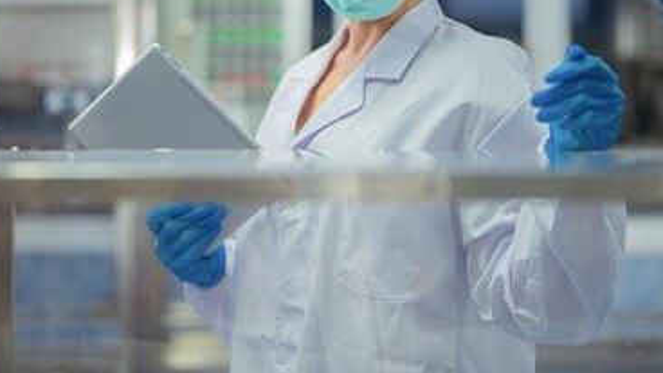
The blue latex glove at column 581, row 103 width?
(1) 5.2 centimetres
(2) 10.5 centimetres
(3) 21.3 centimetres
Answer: (2)
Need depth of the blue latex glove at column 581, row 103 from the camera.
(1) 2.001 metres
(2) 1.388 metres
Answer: (1)
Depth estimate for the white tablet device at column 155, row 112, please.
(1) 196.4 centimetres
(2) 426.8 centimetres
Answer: (1)
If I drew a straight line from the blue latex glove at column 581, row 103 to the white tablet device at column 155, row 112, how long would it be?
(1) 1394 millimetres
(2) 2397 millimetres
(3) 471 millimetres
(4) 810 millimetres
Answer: (3)
